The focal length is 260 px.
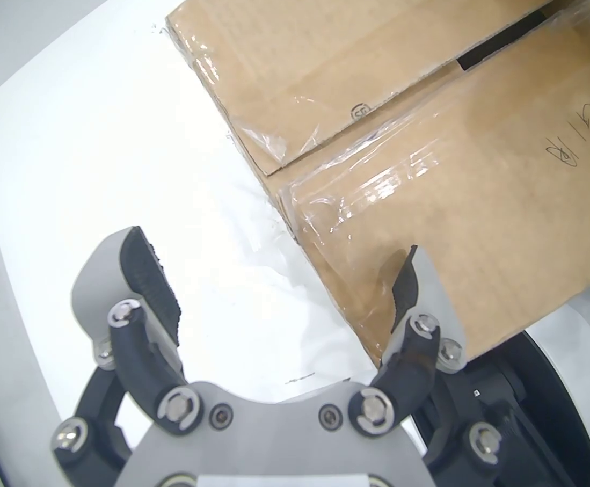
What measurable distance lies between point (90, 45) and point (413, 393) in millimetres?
518

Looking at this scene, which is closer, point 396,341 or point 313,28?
point 396,341

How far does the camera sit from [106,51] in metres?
0.315

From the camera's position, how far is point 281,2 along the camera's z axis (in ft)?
0.422

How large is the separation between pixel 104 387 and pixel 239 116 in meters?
0.130

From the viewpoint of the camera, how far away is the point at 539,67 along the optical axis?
0.380 feet

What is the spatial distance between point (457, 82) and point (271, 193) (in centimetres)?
10.4

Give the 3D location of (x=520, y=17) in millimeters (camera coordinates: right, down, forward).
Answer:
(113, -112, 116)

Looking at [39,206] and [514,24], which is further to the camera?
[39,206]

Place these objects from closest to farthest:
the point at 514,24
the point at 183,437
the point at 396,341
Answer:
the point at 183,437 < the point at 396,341 < the point at 514,24

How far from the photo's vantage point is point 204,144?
30.3 centimetres

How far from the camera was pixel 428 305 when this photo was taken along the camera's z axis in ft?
0.304

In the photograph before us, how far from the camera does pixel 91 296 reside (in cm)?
8.0

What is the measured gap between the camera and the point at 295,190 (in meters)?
0.129

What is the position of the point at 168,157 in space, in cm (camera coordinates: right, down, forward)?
(-15.9, -10.9, 30.8)

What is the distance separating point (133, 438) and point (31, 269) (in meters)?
0.279

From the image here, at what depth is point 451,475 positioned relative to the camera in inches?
2.36

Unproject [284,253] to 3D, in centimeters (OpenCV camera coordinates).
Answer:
(-1.2, 1.2, 29.5)

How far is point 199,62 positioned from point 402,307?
0.528 ft

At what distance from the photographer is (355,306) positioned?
127mm

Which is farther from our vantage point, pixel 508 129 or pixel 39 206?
pixel 39 206

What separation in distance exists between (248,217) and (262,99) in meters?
0.177

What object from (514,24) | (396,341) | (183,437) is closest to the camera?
(183,437)
